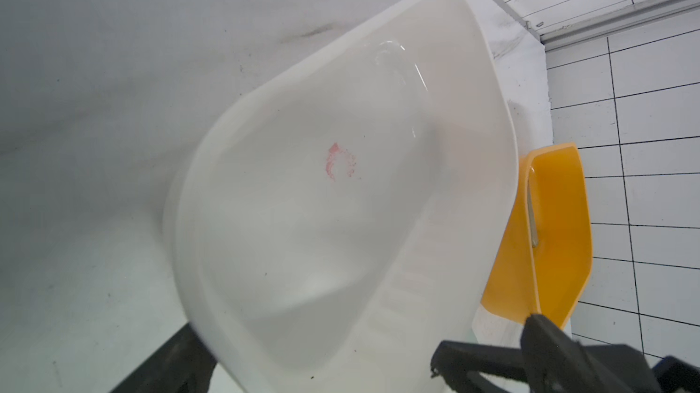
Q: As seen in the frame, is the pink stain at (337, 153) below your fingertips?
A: No.
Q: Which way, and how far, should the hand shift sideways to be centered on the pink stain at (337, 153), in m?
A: 0.015 m to the left, roughly.
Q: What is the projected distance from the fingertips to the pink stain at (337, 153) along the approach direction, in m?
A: Approximately 0.116 m.
